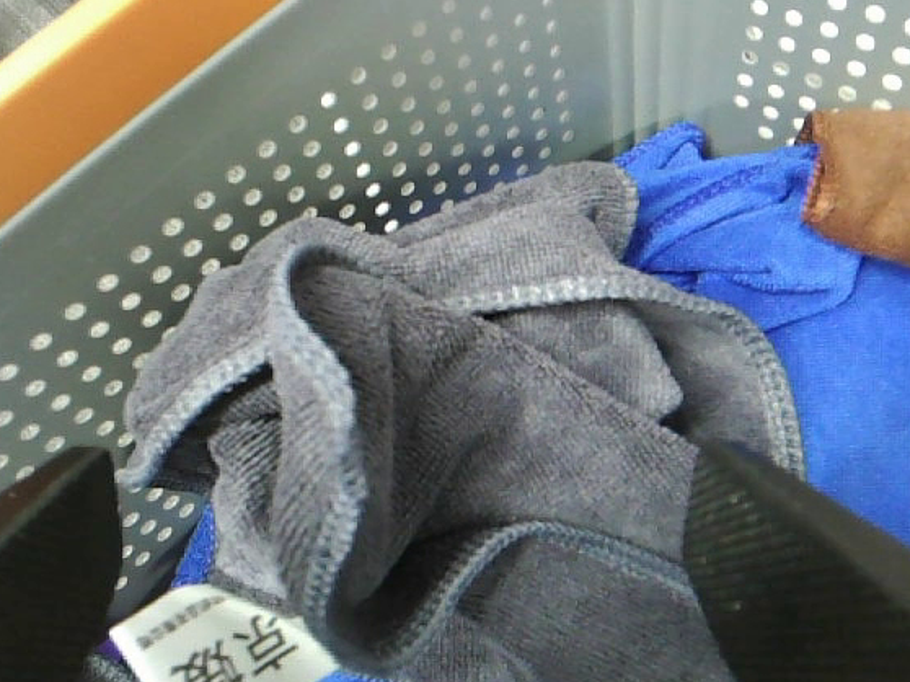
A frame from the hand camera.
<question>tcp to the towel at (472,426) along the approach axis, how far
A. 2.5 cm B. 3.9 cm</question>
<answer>B</answer>
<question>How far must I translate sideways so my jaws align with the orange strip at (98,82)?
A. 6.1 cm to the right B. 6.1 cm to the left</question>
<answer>B</answer>
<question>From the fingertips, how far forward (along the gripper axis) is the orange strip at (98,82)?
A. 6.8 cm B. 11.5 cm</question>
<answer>A</answer>
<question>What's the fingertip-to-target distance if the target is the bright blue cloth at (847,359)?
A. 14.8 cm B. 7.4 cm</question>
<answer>A</answer>
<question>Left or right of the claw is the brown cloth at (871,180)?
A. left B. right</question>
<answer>B</answer>
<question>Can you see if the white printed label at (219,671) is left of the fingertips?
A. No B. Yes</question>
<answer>B</answer>
